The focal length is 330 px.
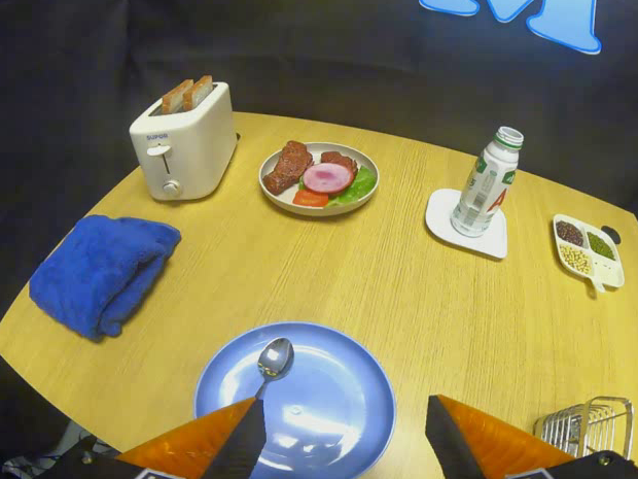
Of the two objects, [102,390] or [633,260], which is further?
[633,260]

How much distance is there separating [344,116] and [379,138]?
0.092 meters

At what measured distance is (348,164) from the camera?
51.9cm

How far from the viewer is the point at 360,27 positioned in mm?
479

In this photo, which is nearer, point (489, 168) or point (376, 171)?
point (489, 168)

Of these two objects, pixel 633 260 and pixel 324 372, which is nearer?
pixel 324 372

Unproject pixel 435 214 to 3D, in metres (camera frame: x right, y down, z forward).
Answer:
(0.175, -0.045, 0.479)

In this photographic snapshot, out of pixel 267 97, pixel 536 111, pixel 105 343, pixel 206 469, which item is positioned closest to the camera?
pixel 206 469

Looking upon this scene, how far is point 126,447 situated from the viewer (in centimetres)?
23.7

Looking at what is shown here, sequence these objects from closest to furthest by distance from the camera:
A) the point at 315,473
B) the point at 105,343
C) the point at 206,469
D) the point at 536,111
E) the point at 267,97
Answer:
1. the point at 206,469
2. the point at 315,473
3. the point at 105,343
4. the point at 536,111
5. the point at 267,97

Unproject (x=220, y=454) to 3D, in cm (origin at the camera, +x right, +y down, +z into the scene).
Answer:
(-3.7, 8.3, 8.7)

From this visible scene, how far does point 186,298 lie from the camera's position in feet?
1.248

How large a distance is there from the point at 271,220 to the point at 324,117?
13.43 inches

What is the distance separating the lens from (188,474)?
0.234ft

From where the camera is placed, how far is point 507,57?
1.393 ft

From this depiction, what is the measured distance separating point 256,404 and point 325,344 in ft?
0.624

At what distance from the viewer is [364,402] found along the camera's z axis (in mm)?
279

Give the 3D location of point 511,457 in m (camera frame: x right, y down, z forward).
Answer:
(0.062, 0.082, 0.071)

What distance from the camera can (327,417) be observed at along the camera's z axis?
272 mm

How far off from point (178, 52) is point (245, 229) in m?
0.562

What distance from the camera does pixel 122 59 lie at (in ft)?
1.880

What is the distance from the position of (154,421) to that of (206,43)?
2.558 feet

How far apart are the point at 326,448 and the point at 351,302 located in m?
0.192
